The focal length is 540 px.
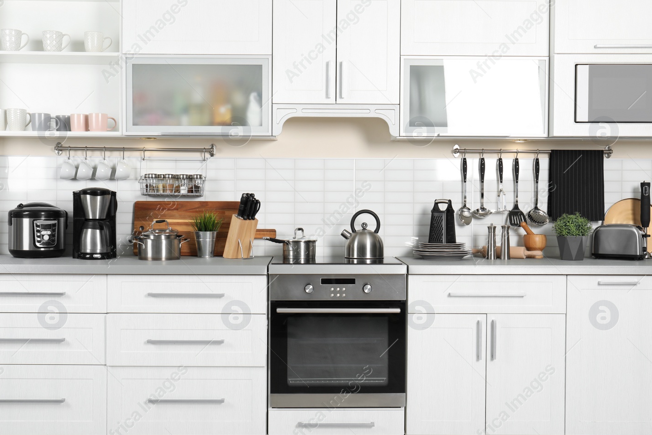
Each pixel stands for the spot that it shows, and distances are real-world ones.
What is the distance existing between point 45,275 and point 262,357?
1.07m

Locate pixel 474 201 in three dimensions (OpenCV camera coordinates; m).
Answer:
(0.86, -0.09, 3.12)

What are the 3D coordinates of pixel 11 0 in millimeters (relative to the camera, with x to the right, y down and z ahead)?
(-1776, -1223, 3072)

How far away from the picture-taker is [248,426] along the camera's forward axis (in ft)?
8.25

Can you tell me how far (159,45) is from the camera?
2749mm

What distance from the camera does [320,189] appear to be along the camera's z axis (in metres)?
3.12

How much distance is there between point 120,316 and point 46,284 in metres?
0.37

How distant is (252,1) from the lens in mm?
2749

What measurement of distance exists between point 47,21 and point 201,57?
1.04 m

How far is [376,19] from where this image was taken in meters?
2.76

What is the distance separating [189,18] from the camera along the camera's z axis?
9.02ft

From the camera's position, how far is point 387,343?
2531mm

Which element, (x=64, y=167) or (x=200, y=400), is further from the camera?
(x=64, y=167)

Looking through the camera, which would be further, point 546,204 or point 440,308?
point 546,204

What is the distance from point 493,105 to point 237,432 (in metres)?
2.05

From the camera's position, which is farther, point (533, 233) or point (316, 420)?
point (533, 233)

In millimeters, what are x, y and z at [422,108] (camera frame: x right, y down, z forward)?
(498, -562, 2788)

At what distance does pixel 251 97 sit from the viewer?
279 cm

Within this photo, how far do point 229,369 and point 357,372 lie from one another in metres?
0.60

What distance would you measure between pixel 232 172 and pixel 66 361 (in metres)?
1.29

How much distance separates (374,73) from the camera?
276 centimetres
